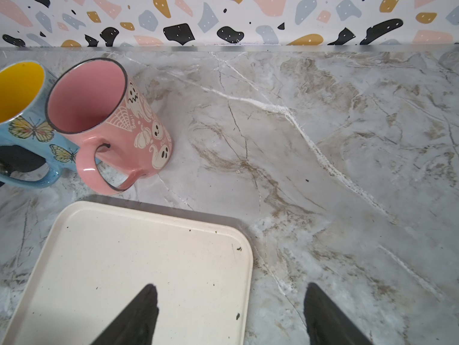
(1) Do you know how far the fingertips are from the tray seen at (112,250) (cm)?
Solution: 22.8 centimeters
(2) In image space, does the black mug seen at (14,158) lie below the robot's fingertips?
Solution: no
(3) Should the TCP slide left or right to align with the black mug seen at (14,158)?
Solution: left
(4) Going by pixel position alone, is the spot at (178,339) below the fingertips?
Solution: yes
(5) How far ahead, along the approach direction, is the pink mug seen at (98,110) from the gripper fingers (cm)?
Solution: 19.5 centimeters
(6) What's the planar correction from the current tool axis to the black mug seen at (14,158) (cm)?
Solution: left: 31.2 centimeters, then down: 2.1 centimeters
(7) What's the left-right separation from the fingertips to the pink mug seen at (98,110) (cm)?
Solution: left: 15.8 centimeters
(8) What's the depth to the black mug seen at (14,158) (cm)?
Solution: 29.5 centimeters
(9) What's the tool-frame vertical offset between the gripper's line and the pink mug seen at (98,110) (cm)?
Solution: up: 4.5 centimeters
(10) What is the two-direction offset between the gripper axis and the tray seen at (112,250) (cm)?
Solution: left: 15.0 centimeters, then down: 10.7 centimeters
